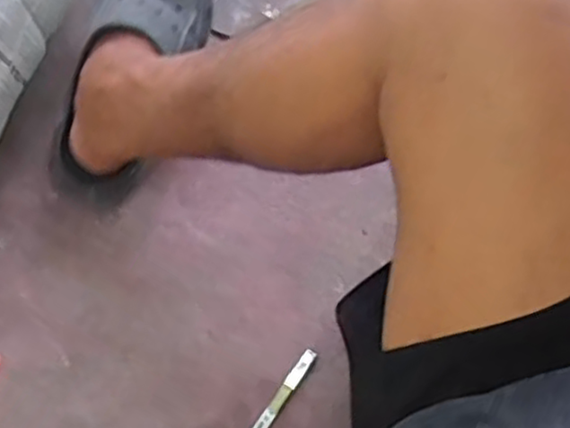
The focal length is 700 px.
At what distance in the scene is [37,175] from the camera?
2.391ft

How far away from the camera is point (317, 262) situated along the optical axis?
2.236 ft

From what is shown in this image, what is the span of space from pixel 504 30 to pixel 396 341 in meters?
0.210

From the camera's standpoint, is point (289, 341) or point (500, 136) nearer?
point (500, 136)

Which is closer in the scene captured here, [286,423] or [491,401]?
[491,401]

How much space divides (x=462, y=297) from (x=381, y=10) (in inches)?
7.01

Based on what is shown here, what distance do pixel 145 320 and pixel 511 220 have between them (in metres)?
0.389

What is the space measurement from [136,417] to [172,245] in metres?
0.166

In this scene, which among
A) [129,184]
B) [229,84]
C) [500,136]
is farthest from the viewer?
[129,184]

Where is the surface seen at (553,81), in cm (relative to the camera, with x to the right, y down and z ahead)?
(13.7, -6.7, 36.4)

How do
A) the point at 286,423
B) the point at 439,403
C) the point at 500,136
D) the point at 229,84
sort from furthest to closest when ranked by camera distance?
the point at 286,423 > the point at 229,84 > the point at 439,403 > the point at 500,136

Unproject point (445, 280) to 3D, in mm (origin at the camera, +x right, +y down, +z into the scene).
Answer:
(98, 41, 427)

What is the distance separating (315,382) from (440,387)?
0.711 ft

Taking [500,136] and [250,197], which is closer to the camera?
[500,136]

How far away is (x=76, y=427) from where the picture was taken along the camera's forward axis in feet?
2.045

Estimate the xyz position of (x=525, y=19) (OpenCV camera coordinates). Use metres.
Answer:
(0.121, -0.097, 0.362)

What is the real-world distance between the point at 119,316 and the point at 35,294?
0.087m

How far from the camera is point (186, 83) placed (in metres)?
0.539

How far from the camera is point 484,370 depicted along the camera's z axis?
16.53 inches

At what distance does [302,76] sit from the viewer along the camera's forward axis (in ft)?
1.544

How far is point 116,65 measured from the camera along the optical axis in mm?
619

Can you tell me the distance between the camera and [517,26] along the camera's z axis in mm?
363

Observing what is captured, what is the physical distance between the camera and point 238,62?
507 mm
